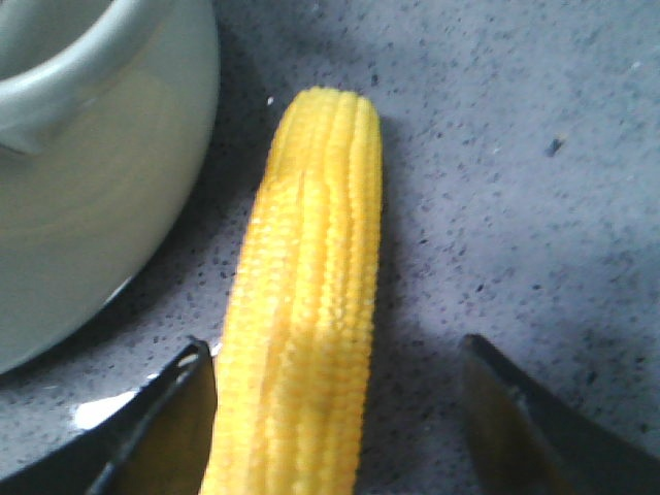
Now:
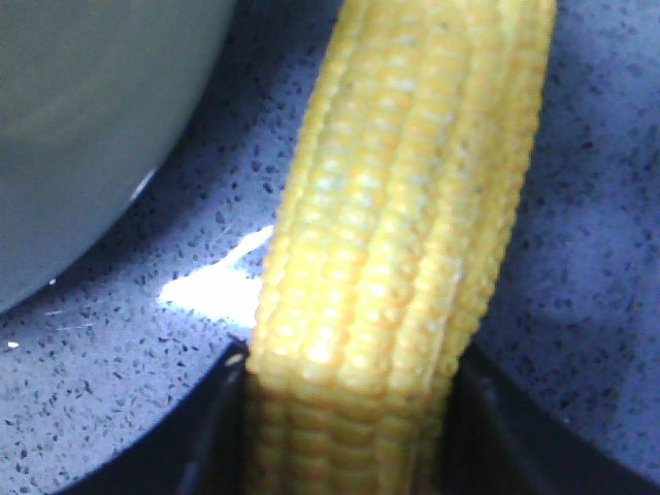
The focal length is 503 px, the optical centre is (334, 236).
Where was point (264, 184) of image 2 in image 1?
[221, 272]
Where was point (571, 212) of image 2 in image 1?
[420, 282]
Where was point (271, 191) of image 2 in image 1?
[225, 277]
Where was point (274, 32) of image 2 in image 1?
[230, 178]
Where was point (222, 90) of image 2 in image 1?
[195, 214]
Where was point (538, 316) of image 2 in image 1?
[404, 352]
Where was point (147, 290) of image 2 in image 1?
[135, 350]
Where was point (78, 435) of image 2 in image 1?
hidden
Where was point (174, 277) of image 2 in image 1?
[155, 340]
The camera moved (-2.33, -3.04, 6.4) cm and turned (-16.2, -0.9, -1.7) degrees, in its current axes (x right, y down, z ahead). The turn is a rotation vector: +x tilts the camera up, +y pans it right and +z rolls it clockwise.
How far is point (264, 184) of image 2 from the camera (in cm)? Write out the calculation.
In image 1: (221, 272)
Lens distortion: small
With the camera's turn undone = (221, 272) rotated by (16.2, 0.9, 1.7) degrees = (228, 125)
Shift in y = 125 - 184 = -59 px
Pixels from centre = 125 - 236 = -111 px
Depth = (focal length * move down - pixels from centre * move ahead) / shift = (503 * (-3.04) - (-111) * 6.4) / (-59) = (-1529.12 - (-710.4)) / (-59) = -818.72 / (-59) = 13.9 cm
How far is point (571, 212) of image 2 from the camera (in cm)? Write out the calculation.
In image 1: (420, 282)
Lens distortion: small
With the camera's turn undone = (420, 282) rotated by (16.2, 0.9, 1.7) degrees = (430, 141)
Shift in x = 430 - 571 = -141 px
Pixels from centre = 430 - 334 = 96 px
Depth = (focal length * move right - pixels from centre * move ahead) / shift = (503 * (-2.33) - 96 * 6.4) / (-141) = (-1171.99 - 614.4) / (-141) = -1786.39 / (-141) = 12.7 cm
